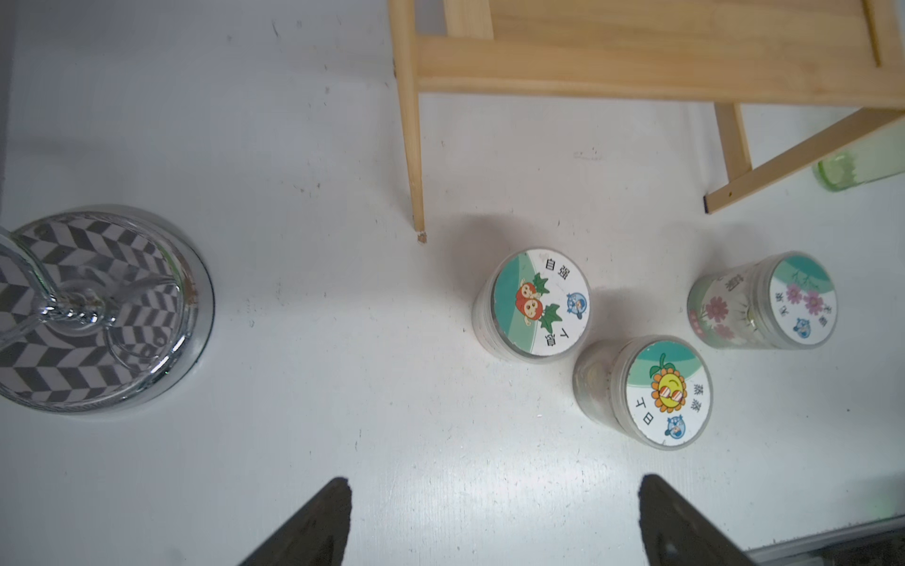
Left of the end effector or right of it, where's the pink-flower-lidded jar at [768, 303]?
right

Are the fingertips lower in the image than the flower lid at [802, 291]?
yes

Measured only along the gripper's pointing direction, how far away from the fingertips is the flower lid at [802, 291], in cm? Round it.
~20 cm

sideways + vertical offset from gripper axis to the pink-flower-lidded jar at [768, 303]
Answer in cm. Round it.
right: 25 cm, down: 4 cm

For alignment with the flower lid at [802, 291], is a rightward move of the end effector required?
yes

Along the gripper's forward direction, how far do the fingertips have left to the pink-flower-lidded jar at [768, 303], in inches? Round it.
~7 in

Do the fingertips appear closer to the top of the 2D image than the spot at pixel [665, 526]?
yes

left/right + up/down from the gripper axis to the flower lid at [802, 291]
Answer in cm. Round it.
right: 29 cm, down: 3 cm

